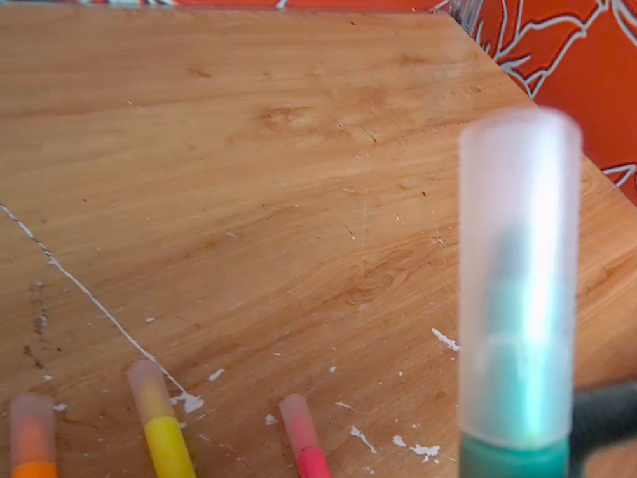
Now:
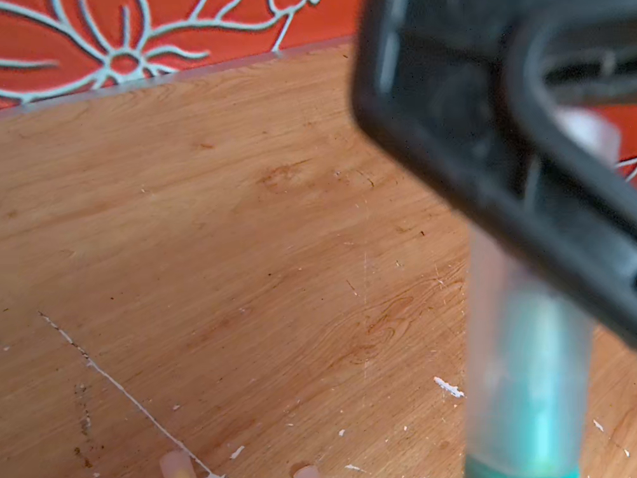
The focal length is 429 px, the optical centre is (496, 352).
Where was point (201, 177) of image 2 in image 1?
[195, 102]
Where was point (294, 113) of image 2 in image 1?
[298, 63]
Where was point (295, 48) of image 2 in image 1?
[301, 8]
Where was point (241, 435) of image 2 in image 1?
[221, 358]
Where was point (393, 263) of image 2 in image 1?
[393, 216]
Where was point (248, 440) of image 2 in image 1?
[229, 363]
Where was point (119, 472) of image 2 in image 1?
[76, 379]
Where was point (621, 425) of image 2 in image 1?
hidden
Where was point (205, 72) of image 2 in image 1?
[205, 9]
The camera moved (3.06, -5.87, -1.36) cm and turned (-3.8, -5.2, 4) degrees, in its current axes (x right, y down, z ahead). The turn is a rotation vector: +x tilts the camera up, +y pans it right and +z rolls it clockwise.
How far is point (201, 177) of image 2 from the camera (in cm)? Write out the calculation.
Match in image 1: (195, 102)
Lens distortion: small, but non-square pixels can throw off triangulation
Estimated depth ≈ 39.3 cm
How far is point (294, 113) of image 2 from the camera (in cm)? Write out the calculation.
Match in image 1: (298, 63)
Lens distortion: small, but non-square pixels can throw off triangulation
Estimated depth ≈ 46.4 cm
